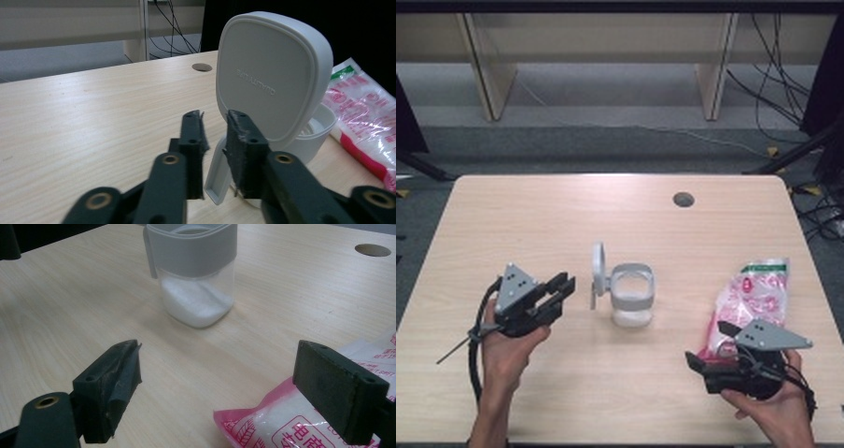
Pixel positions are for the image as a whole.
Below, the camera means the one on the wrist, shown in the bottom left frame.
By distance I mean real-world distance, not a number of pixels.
Tell me the distance between pixel <59, 302> and pixel <332, 370>. ~33.6 centimeters.
Tell me the distance between pixel <87, 372> and the container near <196, 273>. ~13.6 centimeters.
Tell me the distance between pixel <281, 271> and pixel <214, 386>. ~22.2 centimeters.
Tell me the distance between pixel <210, 402> and pixel <148, 394>. ~5.6 centimeters.
